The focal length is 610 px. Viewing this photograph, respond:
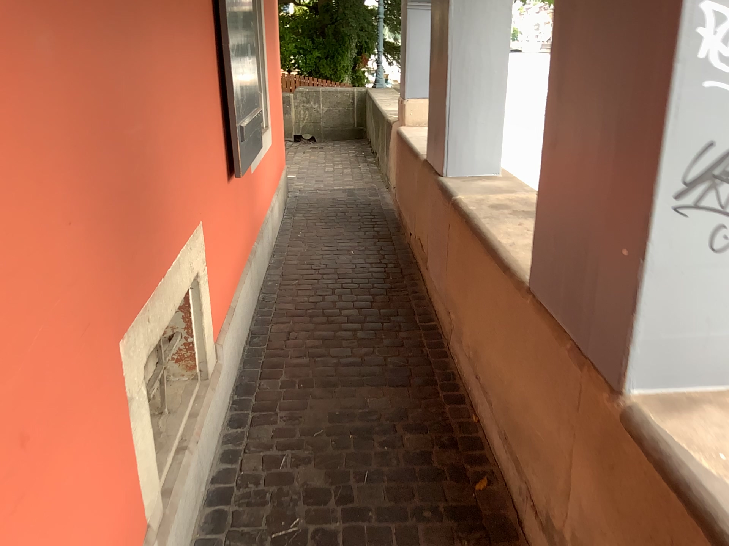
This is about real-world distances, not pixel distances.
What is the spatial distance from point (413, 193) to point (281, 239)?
1.09 metres

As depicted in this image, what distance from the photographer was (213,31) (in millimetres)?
2463

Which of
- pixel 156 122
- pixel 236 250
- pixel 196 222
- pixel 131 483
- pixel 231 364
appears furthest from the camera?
pixel 236 250

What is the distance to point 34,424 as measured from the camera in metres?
0.90

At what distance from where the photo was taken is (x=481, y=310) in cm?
225

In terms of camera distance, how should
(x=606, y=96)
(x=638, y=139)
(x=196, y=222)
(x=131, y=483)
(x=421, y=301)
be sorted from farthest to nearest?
(x=421, y=301) → (x=196, y=222) → (x=131, y=483) → (x=606, y=96) → (x=638, y=139)

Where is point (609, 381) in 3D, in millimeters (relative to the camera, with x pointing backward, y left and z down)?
(-1267, -525, 226)

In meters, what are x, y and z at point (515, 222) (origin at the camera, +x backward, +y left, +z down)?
(-2.35, -0.61, -0.20)

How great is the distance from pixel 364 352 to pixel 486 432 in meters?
0.81

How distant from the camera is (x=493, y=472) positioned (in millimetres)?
2078

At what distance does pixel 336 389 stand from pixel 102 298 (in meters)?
1.50

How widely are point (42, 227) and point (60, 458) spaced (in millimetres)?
373

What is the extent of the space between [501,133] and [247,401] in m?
1.92

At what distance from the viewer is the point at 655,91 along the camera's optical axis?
1.06 meters

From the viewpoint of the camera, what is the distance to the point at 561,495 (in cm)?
153

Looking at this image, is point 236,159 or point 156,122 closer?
point 156,122

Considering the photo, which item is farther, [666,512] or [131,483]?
[131,483]

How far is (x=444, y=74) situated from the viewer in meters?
3.15

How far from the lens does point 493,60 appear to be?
3049mm

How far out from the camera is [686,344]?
1233 millimetres

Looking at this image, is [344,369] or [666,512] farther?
[344,369]

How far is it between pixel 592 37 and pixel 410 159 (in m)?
3.08

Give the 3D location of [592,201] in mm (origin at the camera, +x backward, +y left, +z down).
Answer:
(-1303, -503, -154)
